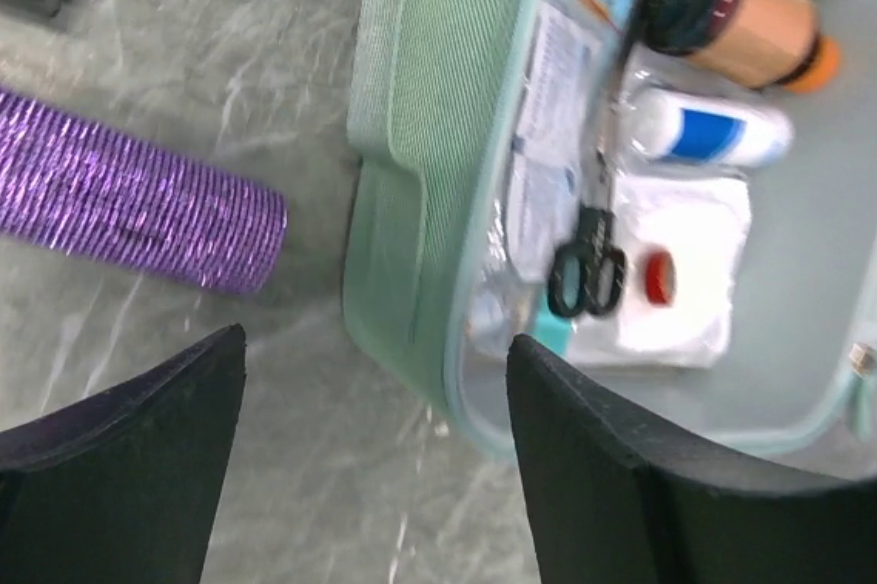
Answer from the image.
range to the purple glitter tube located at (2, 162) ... 15.2 centimetres.
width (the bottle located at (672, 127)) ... 2.9 centimetres.
